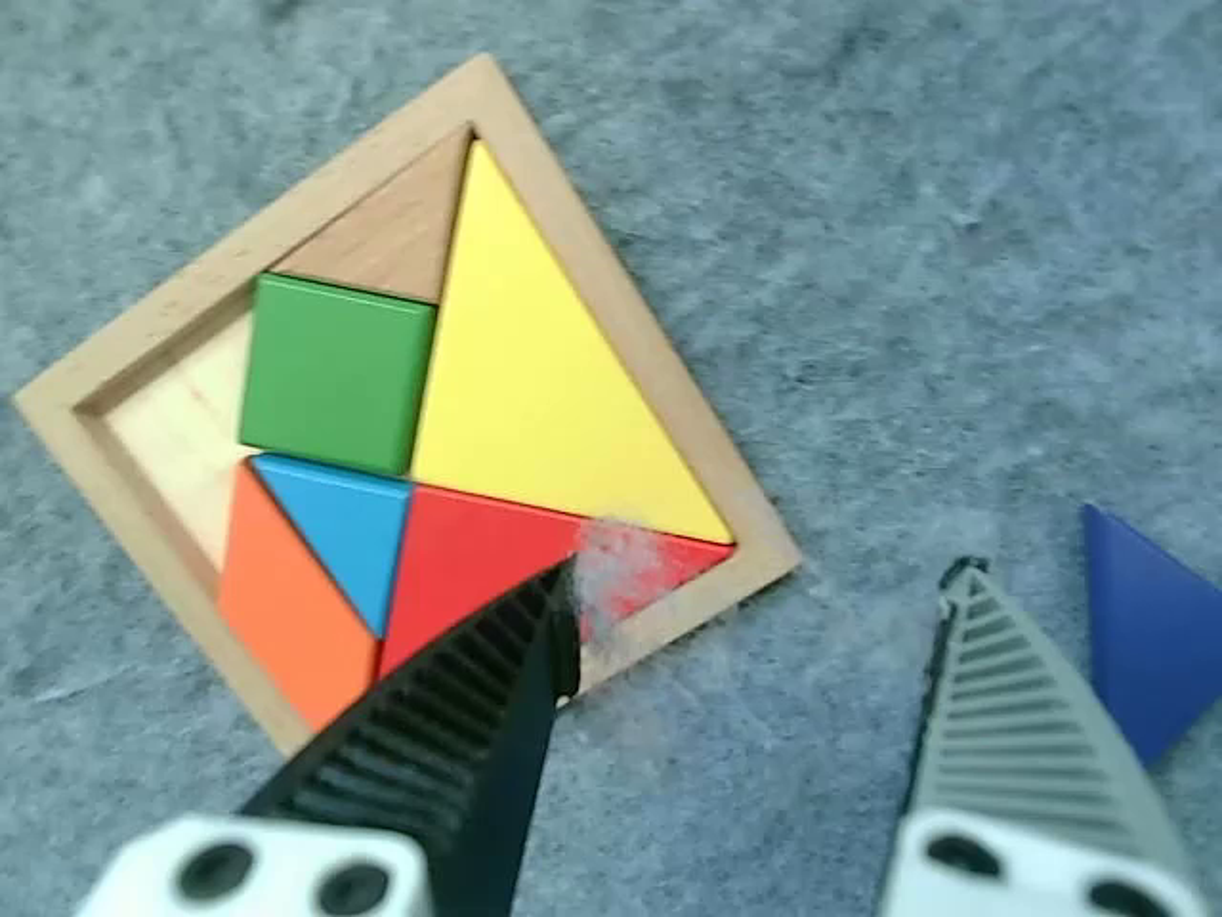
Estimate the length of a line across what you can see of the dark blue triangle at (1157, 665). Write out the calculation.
Physical size: about 4.6 cm
Edge pixels: (1150, 541), (1163, 755)
Size in pixels = sqrt((1163 - 1150)^2 + (755 - 541)^2) = 214 px
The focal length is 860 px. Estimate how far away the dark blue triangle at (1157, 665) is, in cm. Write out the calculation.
Depth = focal length * physical size / size in pixels = 860 * 4.6 / 214 = 18.5 cm
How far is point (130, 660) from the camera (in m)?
0.20
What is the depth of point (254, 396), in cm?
17.6
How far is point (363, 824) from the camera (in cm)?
8.1
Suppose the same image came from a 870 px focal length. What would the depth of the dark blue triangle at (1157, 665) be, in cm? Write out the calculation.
Depth = focal length * physical size / size in pixels = 870 * 4.6 / 214 = 18.7 cm
